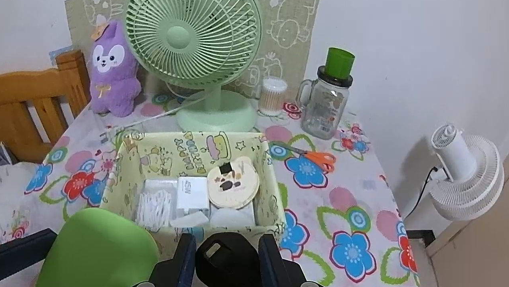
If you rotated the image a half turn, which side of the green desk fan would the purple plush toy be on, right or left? right
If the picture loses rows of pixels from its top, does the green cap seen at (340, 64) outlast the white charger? no
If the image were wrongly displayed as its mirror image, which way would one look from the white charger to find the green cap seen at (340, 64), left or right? left
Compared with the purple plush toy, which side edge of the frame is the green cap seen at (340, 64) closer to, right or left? right
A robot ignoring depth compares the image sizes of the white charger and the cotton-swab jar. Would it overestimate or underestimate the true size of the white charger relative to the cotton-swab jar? overestimate
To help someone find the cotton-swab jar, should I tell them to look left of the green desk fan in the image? no
